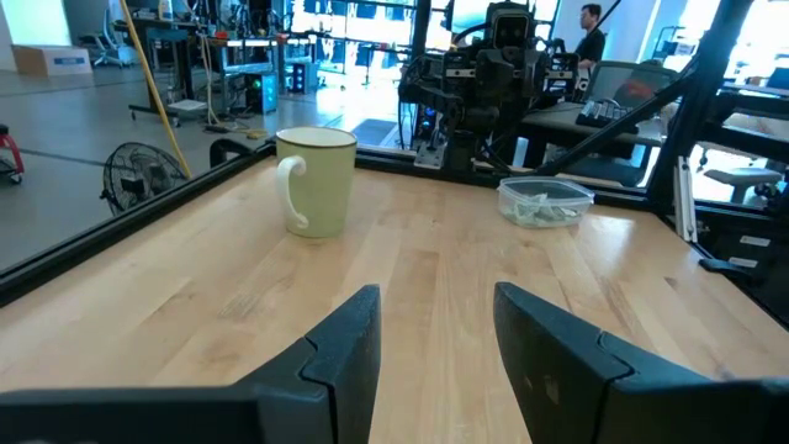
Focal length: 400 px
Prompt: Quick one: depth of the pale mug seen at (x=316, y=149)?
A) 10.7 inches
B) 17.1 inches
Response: B

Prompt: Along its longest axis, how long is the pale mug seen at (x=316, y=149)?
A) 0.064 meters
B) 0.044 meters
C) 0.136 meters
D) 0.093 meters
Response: C

